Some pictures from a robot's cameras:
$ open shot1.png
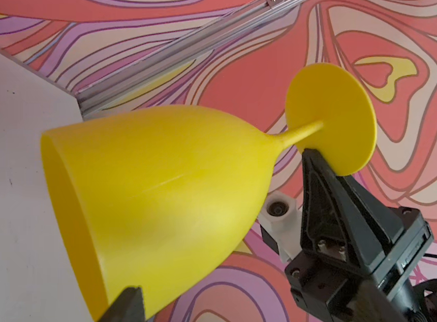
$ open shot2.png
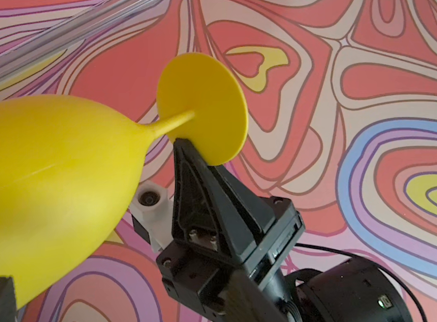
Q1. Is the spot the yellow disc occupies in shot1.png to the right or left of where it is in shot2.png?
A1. Right

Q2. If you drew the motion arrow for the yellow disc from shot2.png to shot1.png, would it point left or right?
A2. Right

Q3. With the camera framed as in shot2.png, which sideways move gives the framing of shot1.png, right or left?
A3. Left

